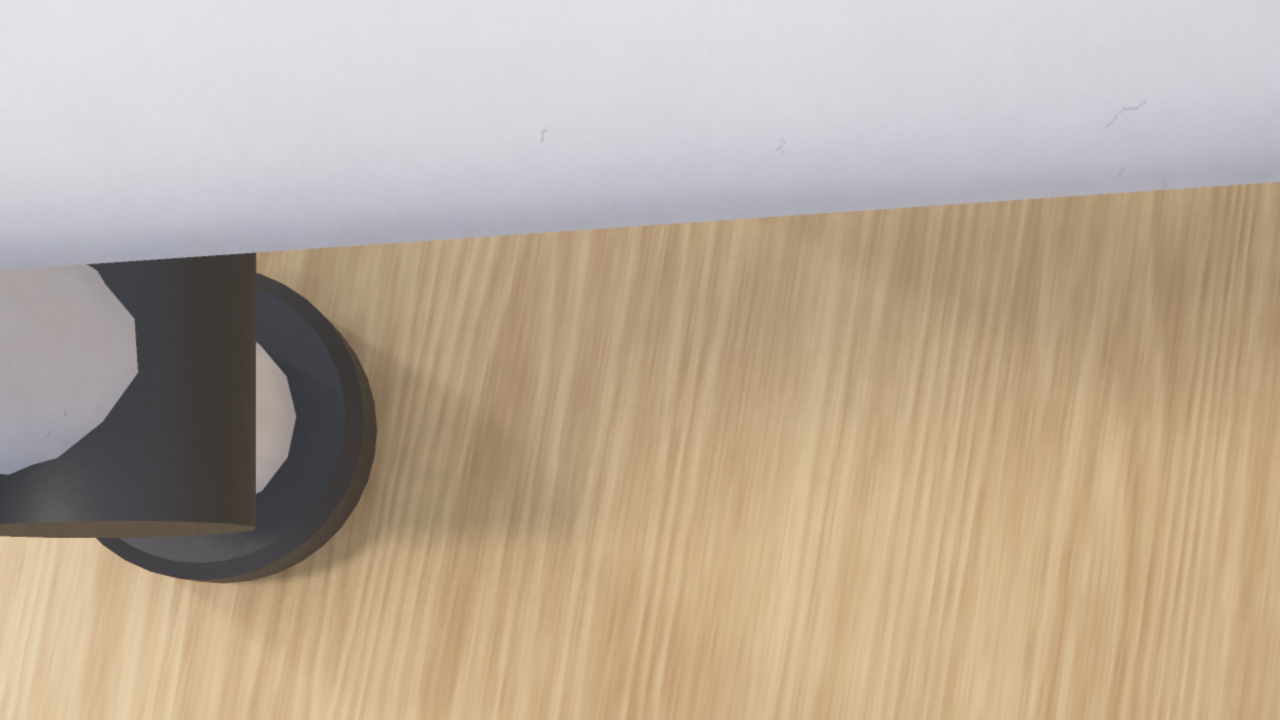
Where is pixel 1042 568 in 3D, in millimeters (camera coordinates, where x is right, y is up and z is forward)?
(103, -53, 561)

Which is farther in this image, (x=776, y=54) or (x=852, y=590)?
(x=852, y=590)

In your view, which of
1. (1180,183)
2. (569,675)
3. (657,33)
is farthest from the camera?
(569,675)

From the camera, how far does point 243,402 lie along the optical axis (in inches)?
16.89

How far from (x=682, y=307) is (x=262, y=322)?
0.109 m

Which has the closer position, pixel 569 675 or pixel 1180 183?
pixel 1180 183

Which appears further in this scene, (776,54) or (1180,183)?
(1180,183)

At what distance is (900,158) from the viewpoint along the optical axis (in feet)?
0.887

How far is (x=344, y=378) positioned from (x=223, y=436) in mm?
113

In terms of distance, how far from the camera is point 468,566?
0.561 m

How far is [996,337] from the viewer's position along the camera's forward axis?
1.865 ft

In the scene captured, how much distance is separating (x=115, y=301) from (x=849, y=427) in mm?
220

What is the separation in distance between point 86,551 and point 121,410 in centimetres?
16.5

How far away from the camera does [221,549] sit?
1.727ft

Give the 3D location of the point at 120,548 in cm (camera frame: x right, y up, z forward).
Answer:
(-12.5, -4.5, 52.8)

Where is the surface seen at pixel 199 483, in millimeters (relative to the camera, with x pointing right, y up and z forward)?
(-83, -23, 415)

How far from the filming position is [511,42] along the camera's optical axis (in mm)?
252

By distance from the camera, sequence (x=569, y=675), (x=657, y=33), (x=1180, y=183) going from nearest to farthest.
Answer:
1. (x=657, y=33)
2. (x=1180, y=183)
3. (x=569, y=675)

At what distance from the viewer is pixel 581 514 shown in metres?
0.562

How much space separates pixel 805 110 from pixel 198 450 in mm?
190

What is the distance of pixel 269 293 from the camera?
0.535 meters

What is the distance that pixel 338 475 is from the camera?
1.738 ft

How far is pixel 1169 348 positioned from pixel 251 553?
0.239 meters
